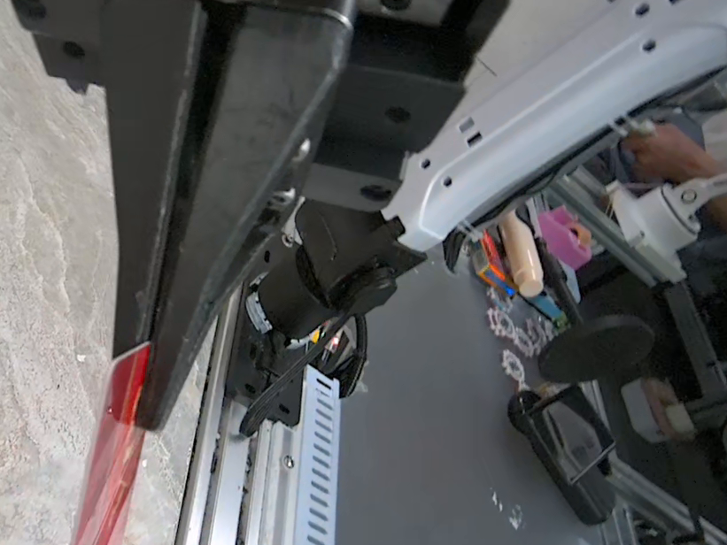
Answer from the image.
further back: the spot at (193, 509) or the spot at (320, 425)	spot at (320, 425)
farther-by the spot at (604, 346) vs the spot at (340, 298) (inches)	13.1
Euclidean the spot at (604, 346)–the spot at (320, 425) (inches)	16.9
